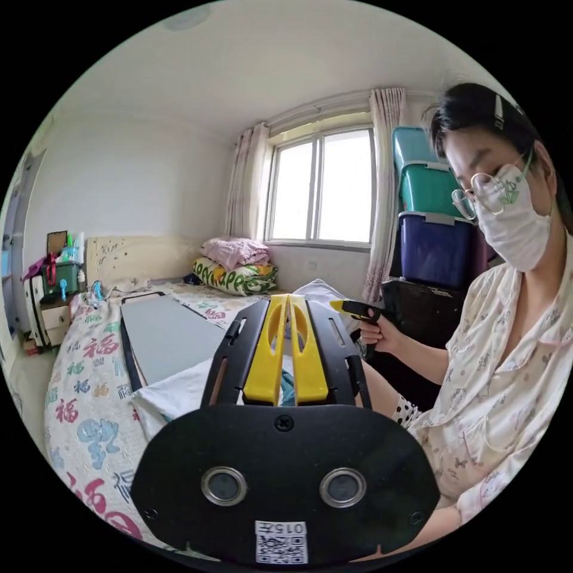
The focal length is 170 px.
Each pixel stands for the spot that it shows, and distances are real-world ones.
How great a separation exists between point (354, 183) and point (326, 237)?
40.44 inches

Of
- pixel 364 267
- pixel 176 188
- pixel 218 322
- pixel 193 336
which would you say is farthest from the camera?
pixel 176 188

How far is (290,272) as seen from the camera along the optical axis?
9.156ft

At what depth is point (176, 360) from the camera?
0.794 metres

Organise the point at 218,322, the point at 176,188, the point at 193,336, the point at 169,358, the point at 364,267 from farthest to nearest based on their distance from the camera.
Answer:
the point at 176,188, the point at 364,267, the point at 218,322, the point at 193,336, the point at 169,358

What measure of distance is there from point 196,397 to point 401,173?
6.971ft

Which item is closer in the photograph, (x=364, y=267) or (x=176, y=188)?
(x=364, y=267)

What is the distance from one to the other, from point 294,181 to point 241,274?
2.166 metres

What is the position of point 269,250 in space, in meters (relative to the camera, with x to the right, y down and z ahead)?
(-0.323, -0.718, 2.808)

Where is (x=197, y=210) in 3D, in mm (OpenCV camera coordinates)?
(-1991, -1800, 3121)

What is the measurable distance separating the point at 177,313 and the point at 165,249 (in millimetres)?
2124

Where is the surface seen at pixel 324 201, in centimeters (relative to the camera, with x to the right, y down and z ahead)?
(63.0, -157.2, 260.2)

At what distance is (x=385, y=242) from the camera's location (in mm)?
1688

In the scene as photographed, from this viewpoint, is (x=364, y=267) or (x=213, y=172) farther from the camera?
(x=213, y=172)

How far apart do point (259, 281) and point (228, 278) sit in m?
0.480

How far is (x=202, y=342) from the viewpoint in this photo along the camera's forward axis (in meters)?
1.025

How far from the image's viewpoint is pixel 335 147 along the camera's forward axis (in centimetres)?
225.6

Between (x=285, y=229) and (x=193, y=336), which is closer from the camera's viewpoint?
(x=193, y=336)

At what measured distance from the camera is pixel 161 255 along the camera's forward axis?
2677 mm

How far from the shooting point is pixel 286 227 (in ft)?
10.367

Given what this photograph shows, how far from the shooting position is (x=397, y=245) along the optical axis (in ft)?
5.031

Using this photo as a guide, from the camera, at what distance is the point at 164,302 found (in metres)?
1.681

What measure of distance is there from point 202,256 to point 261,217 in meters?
1.444
